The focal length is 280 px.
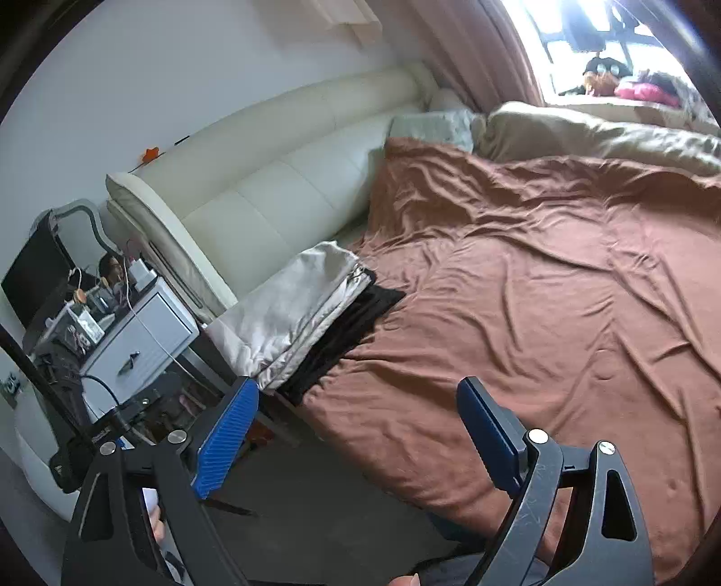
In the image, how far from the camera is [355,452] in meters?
0.359

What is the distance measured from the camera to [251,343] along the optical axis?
568 millimetres

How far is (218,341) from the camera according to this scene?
1.946 feet

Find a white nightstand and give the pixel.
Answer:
(135, 342)

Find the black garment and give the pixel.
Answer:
(356, 324)

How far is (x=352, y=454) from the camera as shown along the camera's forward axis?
36.0 cm

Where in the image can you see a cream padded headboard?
(280, 180)
